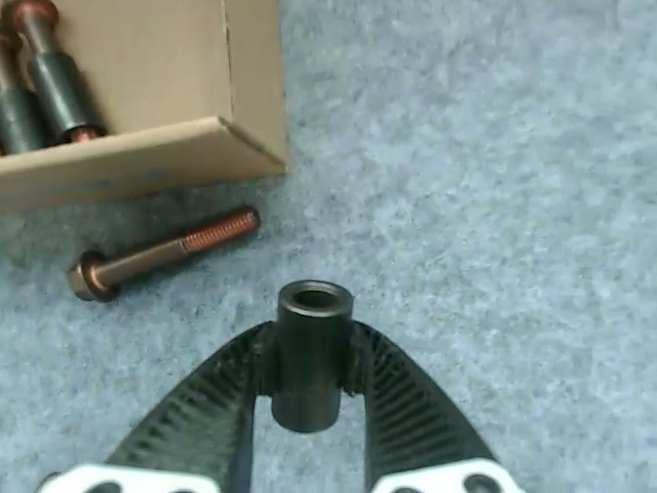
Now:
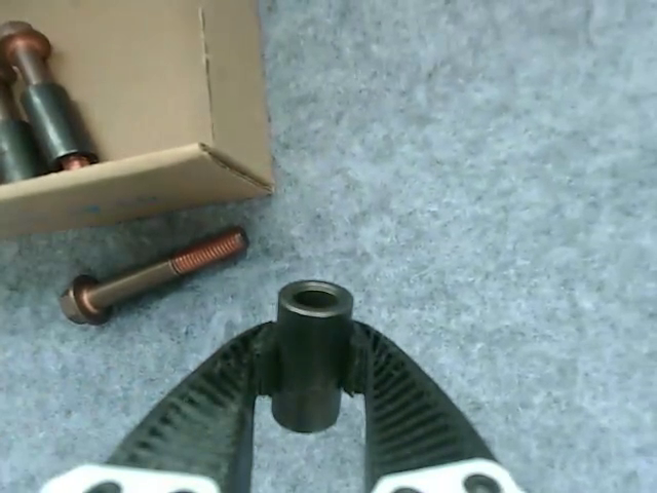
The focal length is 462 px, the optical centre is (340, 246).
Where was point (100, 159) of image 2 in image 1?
[109, 132]
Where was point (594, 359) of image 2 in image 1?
[609, 349]
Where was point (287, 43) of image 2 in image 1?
[304, 17]
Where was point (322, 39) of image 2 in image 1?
[342, 12]
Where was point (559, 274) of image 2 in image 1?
[578, 262]
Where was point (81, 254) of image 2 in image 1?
[89, 229]
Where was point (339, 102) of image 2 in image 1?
[357, 79]
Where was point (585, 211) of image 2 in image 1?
[607, 198]
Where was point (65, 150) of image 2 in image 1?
[73, 122]
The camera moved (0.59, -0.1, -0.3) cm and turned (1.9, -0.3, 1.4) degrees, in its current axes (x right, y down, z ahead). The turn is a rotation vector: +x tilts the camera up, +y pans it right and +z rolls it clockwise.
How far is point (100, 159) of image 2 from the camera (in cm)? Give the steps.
In image 1: (109, 132)
Lens distortion: small
With the camera's turn undone = (109, 132) rotated by (-1.9, 0.3, -1.4) degrees = (111, 154)
Disparity in x = 111 - 100 = 11 px
Pixels from centre = 111 - 340 = -229 px
Depth = (focal length * move right - pixels from centre * move ahead) / disparity = (462 * 0.59 - (-229) * (-0.3)) / 11 = (272.58 - 68.7) / 11 = 203.88 / 11 = 18.5 cm
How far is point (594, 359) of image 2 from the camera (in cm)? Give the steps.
In image 1: (609, 349)
Lens distortion: small
With the camera's turn undone = (609, 349) rotated by (-1.9, 0.3, -1.4) degrees = (617, 359)
Disparity in x = 617 - 594 = 23 px
Pixels from centre = 617 - 340 = 277 px
Depth = (focal length * move right - pixels from centre * move ahead) / disparity = (462 * 0.59 - 277 * (-0.3)) / 23 = (272.58 - (-83.1)) / 23 = 355.68 / 23 = 15.5 cm
